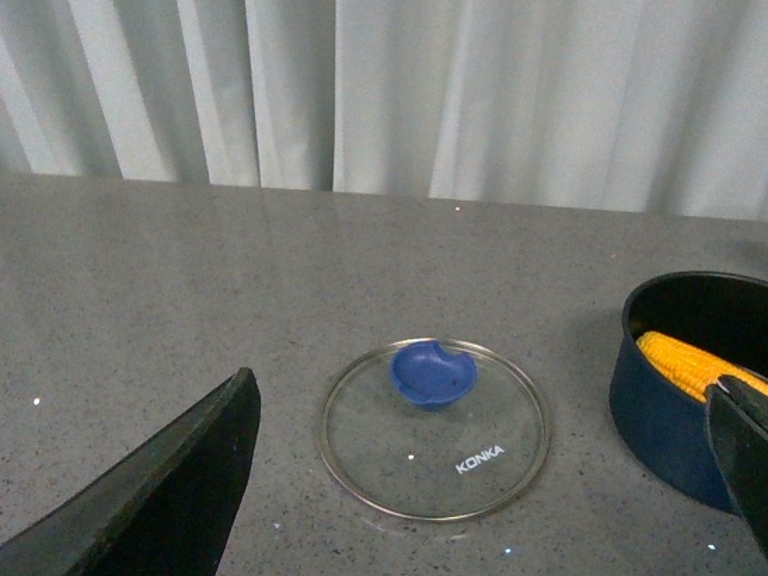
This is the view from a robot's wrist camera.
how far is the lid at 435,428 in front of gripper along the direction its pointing about 0.219m
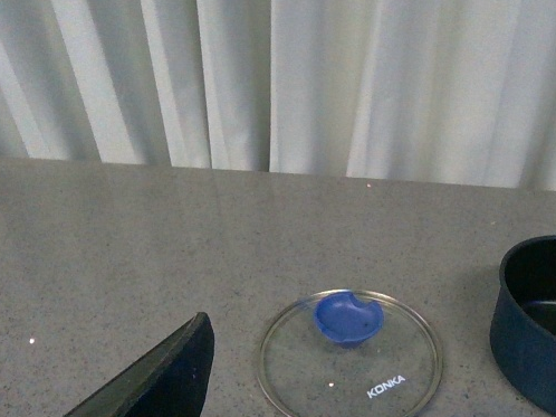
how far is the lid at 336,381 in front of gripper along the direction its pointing about 0.194m
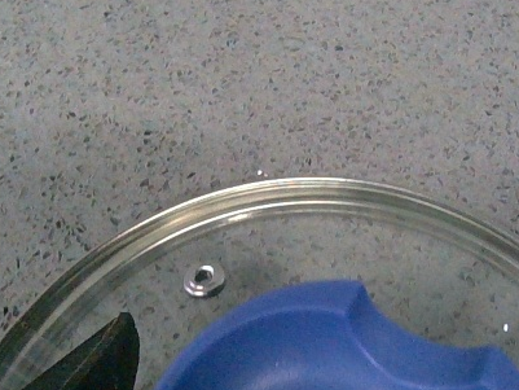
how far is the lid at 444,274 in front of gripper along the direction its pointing about 0.037m
